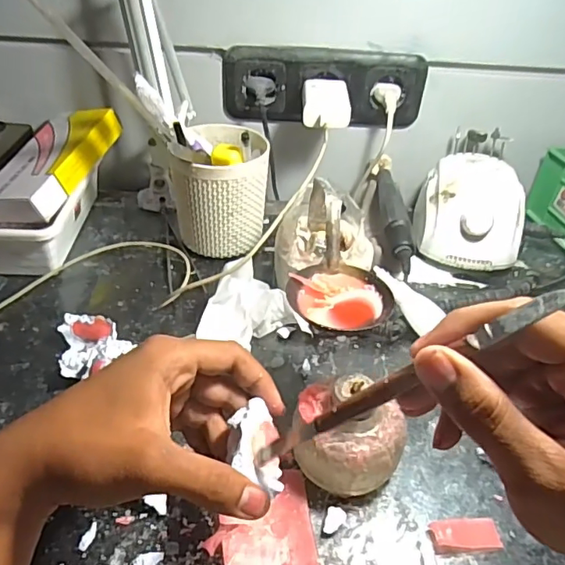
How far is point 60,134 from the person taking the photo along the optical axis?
0.541 meters

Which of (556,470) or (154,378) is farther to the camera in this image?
(154,378)

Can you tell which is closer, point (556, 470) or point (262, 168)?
point (556, 470)

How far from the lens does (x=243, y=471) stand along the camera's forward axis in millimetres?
277

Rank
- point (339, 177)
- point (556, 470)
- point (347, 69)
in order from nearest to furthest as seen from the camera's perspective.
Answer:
point (556, 470) < point (347, 69) < point (339, 177)

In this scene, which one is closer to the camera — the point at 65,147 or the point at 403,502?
the point at 403,502

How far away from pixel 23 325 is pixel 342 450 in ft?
0.986

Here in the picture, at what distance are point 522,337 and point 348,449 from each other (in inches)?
5.82

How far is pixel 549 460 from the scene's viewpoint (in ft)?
0.650

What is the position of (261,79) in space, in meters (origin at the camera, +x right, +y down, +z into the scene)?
(-0.023, -0.222, 0.568)

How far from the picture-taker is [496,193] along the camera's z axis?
21.05 inches

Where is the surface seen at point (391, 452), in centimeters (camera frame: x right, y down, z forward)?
(7.0, 10.9, 33.4)

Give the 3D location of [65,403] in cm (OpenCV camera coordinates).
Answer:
(-11.1, 6.2, 26.7)

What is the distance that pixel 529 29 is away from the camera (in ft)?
2.394

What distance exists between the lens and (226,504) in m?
0.260

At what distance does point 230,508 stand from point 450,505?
16.8 centimetres

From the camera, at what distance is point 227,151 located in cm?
47.4

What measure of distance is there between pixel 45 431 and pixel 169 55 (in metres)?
0.385

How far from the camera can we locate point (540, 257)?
22.76 inches

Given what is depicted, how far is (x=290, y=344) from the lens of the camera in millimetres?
457

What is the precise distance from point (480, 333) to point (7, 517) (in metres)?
0.235

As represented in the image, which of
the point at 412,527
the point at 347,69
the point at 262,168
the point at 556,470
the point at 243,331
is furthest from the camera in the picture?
the point at 347,69

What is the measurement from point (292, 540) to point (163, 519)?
8.3 centimetres
